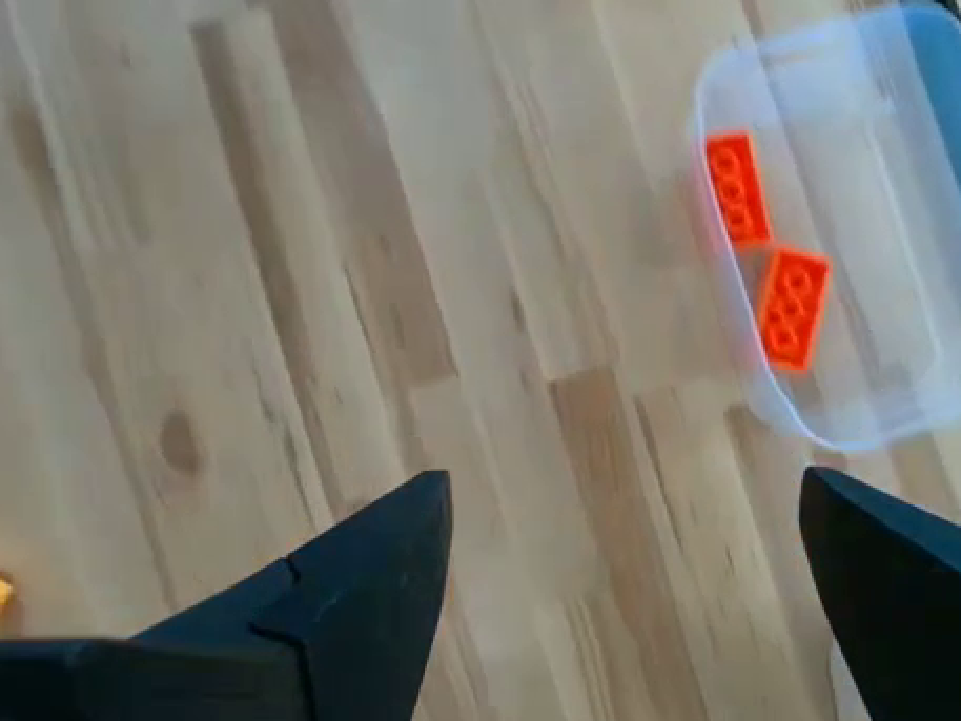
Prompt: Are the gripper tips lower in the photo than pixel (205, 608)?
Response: no

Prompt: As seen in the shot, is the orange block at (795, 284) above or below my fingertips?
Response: above

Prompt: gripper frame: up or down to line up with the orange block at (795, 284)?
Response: down

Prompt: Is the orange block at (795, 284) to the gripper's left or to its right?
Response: right

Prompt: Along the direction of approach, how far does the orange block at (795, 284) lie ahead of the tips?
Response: 29.0 centimetres

